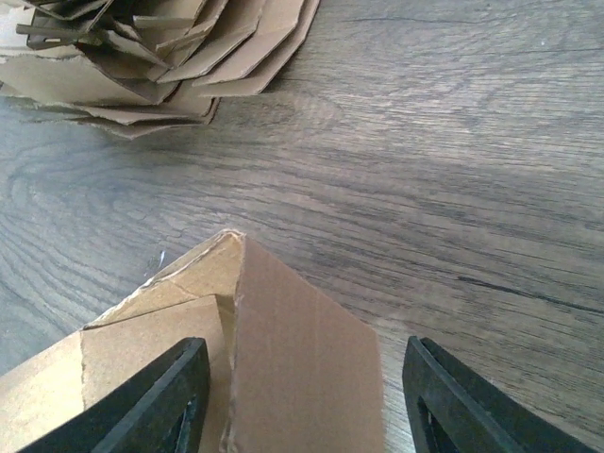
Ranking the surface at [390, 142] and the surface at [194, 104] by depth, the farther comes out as the surface at [194, 104].
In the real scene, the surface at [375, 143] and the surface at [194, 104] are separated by 14.9 centimetres, point to point.
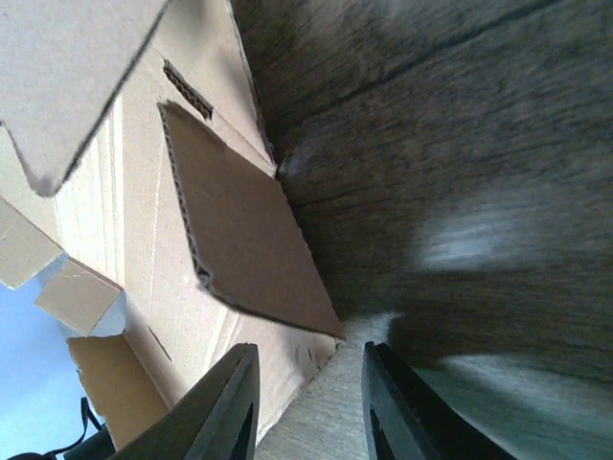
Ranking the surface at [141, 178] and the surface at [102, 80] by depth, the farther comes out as the surface at [141, 178].
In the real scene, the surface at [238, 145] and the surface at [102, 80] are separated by 4.8 centimetres, point to point.
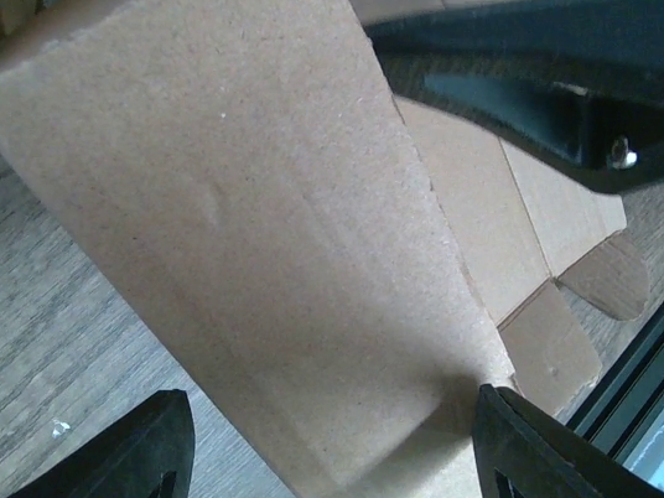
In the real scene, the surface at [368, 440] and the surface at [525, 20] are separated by 7.8 centimetres, point to point.
